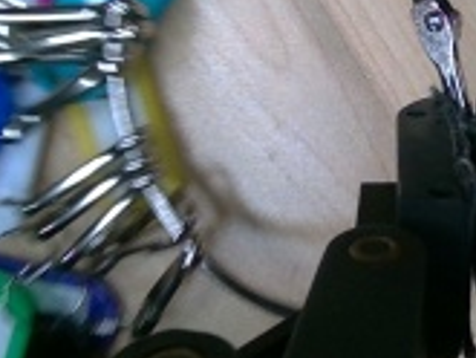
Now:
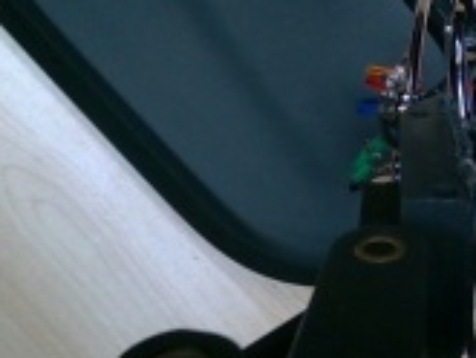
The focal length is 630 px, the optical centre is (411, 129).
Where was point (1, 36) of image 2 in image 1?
out of view
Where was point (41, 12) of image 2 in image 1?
out of view
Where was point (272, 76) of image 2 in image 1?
out of view
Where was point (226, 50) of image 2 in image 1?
out of view
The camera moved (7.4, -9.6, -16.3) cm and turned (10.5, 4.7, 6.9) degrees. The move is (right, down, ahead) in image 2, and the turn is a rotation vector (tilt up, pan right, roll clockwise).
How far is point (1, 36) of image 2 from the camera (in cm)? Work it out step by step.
In image 1: out of view, so can't triangulate
Estimated depth ≈ 29.8 cm
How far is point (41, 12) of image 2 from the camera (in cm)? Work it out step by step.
In image 1: out of view, so can't triangulate
Estimated depth ≈ 29.9 cm
